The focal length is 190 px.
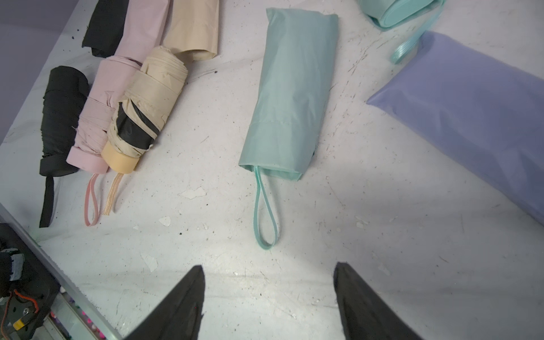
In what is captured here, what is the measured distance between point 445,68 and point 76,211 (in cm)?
46.6

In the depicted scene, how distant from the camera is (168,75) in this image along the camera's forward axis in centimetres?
23.6

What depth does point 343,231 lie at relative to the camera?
174 mm

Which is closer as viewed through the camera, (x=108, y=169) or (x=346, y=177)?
(x=346, y=177)

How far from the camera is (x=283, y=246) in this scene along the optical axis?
187 millimetres

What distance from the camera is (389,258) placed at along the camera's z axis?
0.160 m

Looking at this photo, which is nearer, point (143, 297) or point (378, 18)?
point (378, 18)

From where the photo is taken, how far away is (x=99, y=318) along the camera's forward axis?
0.231 meters

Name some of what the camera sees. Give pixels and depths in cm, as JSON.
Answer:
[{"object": "black umbrella", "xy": [62, 117], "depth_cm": 29.7}, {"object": "lilac sleeve", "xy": [471, 112], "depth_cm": 13.3}]

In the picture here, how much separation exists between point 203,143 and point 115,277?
190mm

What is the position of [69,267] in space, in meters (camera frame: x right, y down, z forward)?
(-0.276, 0.129, 0.264)

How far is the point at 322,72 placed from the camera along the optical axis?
190mm

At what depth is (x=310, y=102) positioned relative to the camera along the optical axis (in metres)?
0.180

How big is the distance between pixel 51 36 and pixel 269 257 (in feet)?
2.178

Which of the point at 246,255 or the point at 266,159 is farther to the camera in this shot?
the point at 246,255

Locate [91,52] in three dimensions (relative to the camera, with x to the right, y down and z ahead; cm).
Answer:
(-35.5, -21.5, 38.1)

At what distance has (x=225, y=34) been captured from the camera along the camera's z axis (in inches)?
10.91

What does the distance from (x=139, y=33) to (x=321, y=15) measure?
27.4 cm
